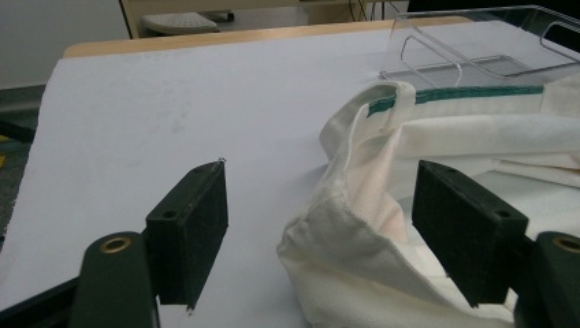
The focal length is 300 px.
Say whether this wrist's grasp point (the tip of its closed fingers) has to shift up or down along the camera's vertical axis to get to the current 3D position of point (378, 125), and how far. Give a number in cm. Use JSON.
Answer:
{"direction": "up", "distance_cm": 3.3}

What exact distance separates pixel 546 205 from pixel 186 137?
31.2 centimetres

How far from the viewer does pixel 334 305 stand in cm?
13.7

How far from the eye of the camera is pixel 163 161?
0.839ft

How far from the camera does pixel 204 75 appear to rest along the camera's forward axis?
0.364 meters

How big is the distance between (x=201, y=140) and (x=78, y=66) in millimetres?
216

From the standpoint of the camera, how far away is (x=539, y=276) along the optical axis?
0.061m

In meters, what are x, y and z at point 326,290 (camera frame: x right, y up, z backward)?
(0.017, -0.058, -0.137)

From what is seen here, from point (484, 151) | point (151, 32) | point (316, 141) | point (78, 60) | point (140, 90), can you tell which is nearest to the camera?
point (484, 151)

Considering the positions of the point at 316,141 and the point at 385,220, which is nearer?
the point at 385,220

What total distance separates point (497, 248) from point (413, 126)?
5.51 inches

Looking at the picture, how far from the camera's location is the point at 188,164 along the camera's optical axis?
0.837 feet

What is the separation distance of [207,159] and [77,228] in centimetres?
10.6

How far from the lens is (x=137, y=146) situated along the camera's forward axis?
0.266 meters

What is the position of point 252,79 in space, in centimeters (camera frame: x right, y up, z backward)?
(-4.7, 10.4, -36.6)

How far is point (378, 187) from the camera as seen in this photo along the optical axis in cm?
17.3

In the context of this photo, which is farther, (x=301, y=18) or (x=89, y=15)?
(x=301, y=18)

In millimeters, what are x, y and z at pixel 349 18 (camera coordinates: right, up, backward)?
(321, 790, -1599)

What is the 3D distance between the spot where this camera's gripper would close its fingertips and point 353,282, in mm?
54

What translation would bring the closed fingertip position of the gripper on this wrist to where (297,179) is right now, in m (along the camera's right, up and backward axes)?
(-0.003, -0.006, -0.139)

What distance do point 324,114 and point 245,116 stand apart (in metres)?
0.086

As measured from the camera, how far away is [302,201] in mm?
236

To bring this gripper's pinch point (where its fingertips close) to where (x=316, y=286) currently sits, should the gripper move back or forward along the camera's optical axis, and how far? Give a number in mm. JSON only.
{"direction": "forward", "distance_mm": 25}

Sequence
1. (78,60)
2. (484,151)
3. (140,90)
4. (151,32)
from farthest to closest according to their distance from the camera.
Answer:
(151,32) → (78,60) → (140,90) → (484,151)

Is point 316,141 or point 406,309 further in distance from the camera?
point 316,141

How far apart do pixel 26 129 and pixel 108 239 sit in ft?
4.435

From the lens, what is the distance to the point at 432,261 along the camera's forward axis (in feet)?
0.625
